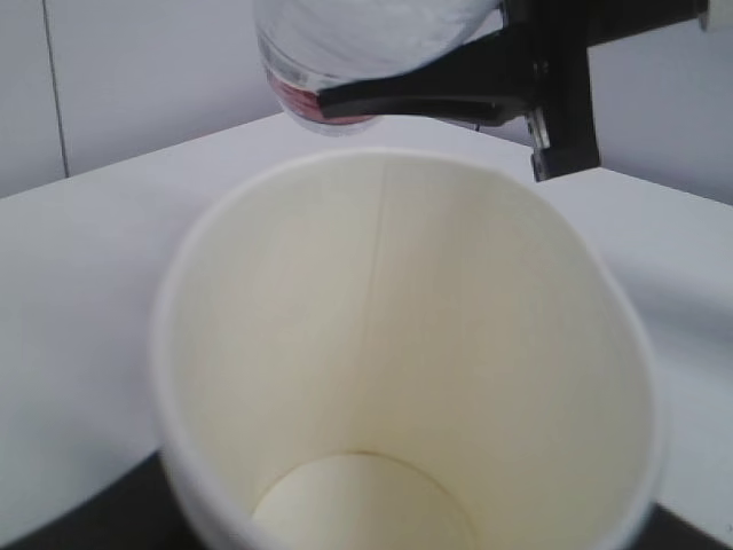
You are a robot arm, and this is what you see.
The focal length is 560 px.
Camera-to-point [601, 230] range? No need to be exact. Tell me briefly.
By my estimate, point [601, 230] is 449 millimetres from the camera.
Which one's further back, point [159, 115] or point [83, 345]? Answer in a sentence.
Given point [159, 115] and point [83, 345], the farther one from the lens is point [159, 115].
Report the depth value at point [87, 338]. No need to be exact. Tell me briefly.
From the lens, point [87, 338] is about 257 millimetres away.
From where this photo was taken, how far away is point [143, 24]? No need to be exact. Tell me briefly.
The camera depth at point [143, 24] is 414 millimetres.
Seen from the camera, which is farther off, point [619, 130] or point [144, 309]? Answer in a sentence.
Seen from the camera, of point [619, 130] and point [144, 309] the further one is point [619, 130].
